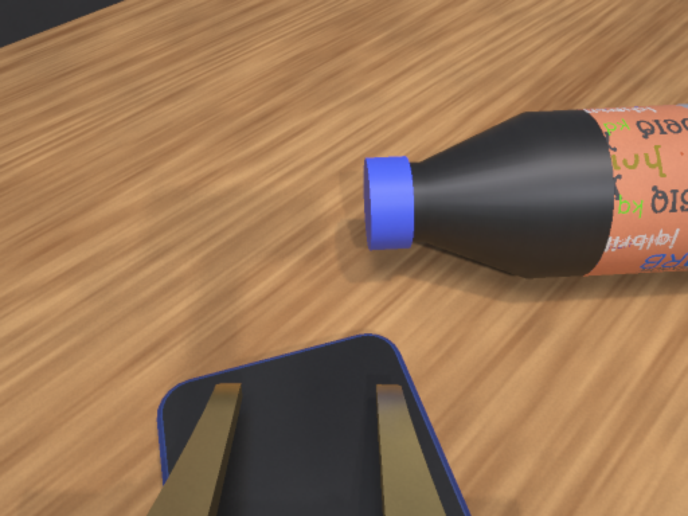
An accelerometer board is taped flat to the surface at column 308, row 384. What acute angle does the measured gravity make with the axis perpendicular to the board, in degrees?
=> 0
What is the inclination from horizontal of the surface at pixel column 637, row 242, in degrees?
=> 81
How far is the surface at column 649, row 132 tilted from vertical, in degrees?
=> 82
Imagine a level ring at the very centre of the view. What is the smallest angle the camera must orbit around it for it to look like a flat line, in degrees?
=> 48
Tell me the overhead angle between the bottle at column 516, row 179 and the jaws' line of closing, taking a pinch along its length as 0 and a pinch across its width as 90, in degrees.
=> 4
